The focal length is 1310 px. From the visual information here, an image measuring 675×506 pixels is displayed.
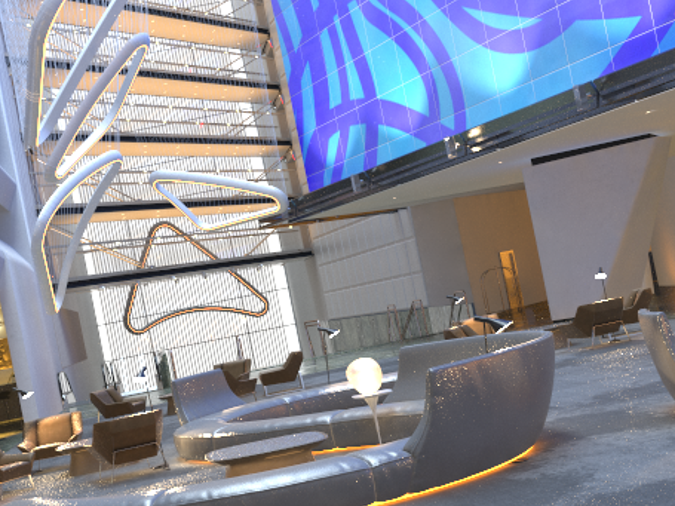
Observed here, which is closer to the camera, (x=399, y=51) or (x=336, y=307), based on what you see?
(x=399, y=51)

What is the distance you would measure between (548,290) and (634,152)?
3.92 metres

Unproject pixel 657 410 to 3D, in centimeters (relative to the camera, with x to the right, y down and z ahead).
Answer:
(307, 153, 1312)

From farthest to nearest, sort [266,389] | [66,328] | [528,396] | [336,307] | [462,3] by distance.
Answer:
[336,307], [66,328], [462,3], [266,389], [528,396]

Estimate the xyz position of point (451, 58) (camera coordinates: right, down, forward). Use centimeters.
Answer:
(273, -471, 3293)

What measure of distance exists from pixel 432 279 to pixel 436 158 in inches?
552

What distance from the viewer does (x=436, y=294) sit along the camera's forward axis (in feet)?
152

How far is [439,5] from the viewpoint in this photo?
3302cm

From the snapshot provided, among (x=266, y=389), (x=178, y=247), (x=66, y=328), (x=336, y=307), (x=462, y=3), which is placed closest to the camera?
(x=266, y=389)

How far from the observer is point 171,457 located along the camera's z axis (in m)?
17.4

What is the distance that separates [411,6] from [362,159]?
530cm

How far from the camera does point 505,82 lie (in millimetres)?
31093

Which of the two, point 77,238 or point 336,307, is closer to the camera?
point 77,238

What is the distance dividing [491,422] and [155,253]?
38.9 meters

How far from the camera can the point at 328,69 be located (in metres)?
38.9

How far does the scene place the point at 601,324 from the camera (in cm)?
2240

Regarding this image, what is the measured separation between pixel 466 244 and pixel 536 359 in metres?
35.6

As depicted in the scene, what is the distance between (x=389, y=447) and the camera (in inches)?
417

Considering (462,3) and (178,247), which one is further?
(178,247)

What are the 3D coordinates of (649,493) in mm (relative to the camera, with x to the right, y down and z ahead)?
(2048, 1599, 8975)

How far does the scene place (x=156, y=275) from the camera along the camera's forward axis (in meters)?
48.5

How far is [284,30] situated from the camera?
41178 mm

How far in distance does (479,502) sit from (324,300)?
50.4 metres
